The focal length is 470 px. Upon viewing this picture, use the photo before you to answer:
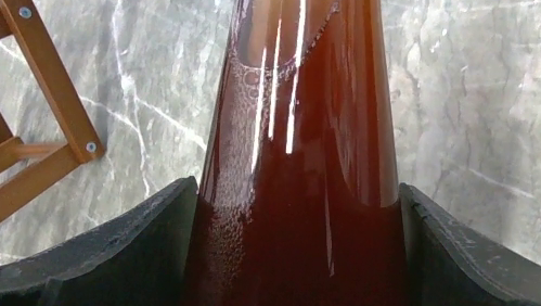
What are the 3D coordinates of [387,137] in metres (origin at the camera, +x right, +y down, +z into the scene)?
(0.027, -0.004, 0.105)

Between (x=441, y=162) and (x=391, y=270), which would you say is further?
(x=441, y=162)

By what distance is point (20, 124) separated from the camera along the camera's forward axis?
1.573 feet

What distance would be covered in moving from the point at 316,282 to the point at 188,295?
3.3 cm

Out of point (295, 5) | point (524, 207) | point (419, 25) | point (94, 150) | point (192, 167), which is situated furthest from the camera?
point (94, 150)

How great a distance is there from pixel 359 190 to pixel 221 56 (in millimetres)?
253

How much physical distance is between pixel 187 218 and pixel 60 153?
0.267 metres

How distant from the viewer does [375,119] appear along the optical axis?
10.1cm

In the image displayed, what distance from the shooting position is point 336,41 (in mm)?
95

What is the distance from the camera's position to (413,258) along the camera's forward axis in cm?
12.3

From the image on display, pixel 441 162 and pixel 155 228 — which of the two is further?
pixel 441 162

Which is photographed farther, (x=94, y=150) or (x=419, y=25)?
(x=94, y=150)

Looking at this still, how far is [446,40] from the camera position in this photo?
0.778 ft

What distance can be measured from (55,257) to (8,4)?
0.299 meters

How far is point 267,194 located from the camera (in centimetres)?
9.9

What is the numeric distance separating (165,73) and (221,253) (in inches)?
11.22

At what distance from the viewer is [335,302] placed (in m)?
0.101

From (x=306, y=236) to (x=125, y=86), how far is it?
12.95 inches

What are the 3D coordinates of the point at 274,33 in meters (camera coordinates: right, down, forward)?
(0.001, -0.024, 0.095)

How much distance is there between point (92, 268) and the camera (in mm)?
83

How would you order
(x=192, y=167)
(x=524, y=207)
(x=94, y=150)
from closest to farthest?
1. (x=524, y=207)
2. (x=192, y=167)
3. (x=94, y=150)

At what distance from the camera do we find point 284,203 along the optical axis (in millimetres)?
99

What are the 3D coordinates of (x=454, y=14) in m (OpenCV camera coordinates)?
(0.098, -0.074, 0.238)
